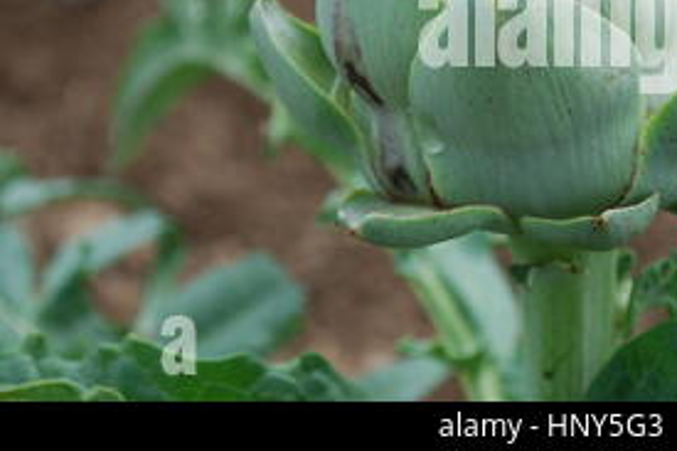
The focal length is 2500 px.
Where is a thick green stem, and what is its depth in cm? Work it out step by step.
Position in the image: (567, 319)
Opposite edges: (560, 400), (569, 252)
Size in pixels = √((569 − 560)² + (400 − 252)²) = 148 px
Physical size ≈ 3.1 cm
Distance from the camera = focal length × physical size ÷ size in pixels = 2500 × 3.1 ÷ 148 = 52.4 cm
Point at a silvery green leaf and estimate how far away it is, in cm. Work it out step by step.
Position in the image: (528, 114)
Opposite edges: (427, 38), (628, 186)
Size in pixels = √((628 − 427)² + (186 − 38)²) = 250 px
Physical size ≈ 4.5 cm
Distance from the camera = focal length × physical size ÷ size in pixels = 2500 × 4.5 ÷ 250 = 45.0 cm
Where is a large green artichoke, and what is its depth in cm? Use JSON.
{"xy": [555, 109], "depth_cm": 44.7}
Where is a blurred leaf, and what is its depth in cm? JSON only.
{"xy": [185, 50], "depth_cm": 70.9}
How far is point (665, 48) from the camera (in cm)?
46.2
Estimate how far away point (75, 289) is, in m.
0.668
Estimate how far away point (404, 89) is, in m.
0.462
